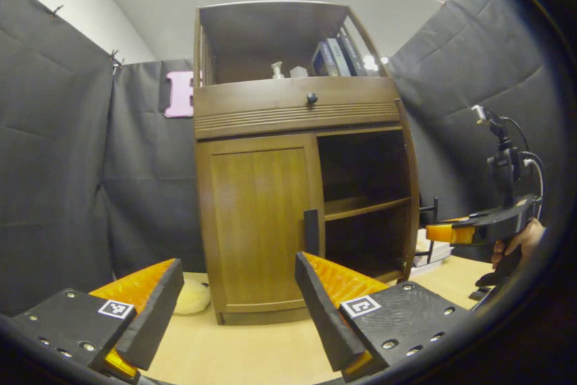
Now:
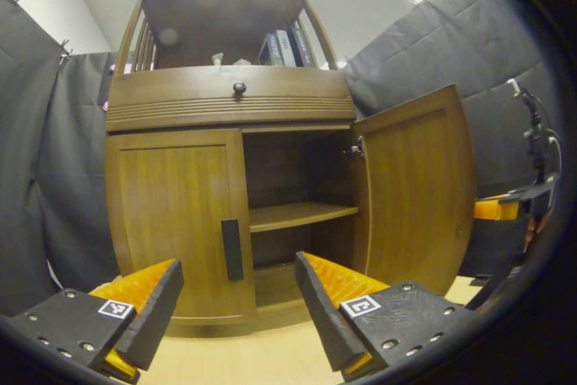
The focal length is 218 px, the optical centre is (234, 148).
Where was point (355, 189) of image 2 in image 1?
[408, 181]
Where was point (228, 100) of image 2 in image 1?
[302, 108]
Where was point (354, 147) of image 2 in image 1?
[405, 145]
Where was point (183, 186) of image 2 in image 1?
[269, 183]
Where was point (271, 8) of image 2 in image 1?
[318, 17]
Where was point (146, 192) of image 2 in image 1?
[237, 191]
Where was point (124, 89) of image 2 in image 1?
[208, 100]
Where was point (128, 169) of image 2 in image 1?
[220, 171]
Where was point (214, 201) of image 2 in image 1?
[295, 196]
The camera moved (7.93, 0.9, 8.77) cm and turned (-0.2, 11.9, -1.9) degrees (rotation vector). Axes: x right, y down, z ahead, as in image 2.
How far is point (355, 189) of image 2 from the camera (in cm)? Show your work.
Same point in image 1: (408, 181)
Lens distortion: too large to triangulate
Depth by eye: about 48.5 cm
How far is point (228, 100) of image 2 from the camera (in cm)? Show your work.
Same point in image 1: (302, 108)
Lens distortion: too large to triangulate
Depth by eye: about 47.1 cm
